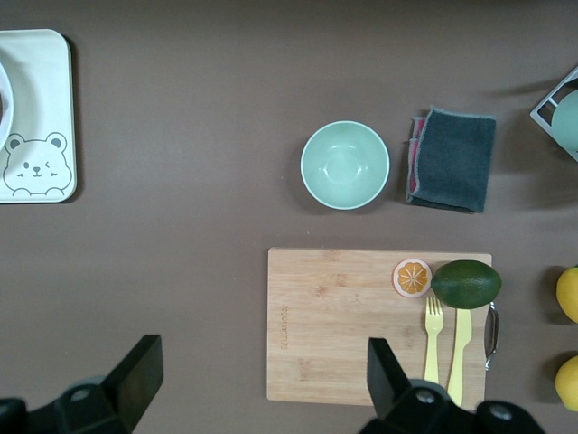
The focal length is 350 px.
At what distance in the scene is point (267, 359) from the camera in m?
0.540

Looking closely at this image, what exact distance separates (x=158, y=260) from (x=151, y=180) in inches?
5.03

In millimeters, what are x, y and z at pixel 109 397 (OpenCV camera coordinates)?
(-58, 58, 111)

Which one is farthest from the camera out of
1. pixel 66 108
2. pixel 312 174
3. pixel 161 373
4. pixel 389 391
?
pixel 66 108

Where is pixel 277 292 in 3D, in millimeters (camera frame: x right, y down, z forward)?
(-21, 112, 531)

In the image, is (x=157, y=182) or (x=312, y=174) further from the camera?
(x=157, y=182)

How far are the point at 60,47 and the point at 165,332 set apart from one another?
47.7 centimetres

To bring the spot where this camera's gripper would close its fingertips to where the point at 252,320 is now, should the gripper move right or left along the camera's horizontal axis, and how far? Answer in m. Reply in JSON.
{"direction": "left", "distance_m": 0.050}

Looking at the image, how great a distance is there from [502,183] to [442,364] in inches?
11.18

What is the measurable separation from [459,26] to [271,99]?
0.965 ft

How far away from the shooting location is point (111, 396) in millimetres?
112

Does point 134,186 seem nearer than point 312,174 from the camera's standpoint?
No

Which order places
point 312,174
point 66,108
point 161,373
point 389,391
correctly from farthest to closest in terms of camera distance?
1. point 66,108
2. point 312,174
3. point 161,373
4. point 389,391

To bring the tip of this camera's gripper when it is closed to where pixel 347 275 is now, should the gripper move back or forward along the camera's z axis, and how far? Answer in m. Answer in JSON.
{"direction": "forward", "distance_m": 0.358}

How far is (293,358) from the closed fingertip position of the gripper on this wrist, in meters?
0.404

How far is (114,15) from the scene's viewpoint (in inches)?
21.20

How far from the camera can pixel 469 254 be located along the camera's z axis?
514 mm

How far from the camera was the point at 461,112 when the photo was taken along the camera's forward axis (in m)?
0.511

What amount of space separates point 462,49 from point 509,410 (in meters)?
0.544

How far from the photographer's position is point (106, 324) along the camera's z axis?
1.859 ft

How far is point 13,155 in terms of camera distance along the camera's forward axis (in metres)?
0.556

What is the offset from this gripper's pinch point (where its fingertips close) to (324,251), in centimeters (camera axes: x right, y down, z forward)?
(6.1, -1.0, 36.0)

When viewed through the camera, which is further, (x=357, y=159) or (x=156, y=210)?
(x=156, y=210)

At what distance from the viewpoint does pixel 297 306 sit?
530 mm

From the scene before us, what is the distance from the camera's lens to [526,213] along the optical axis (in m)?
0.512

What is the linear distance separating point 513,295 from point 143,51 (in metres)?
0.677

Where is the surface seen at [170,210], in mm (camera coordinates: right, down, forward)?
(-190, -13, 549)
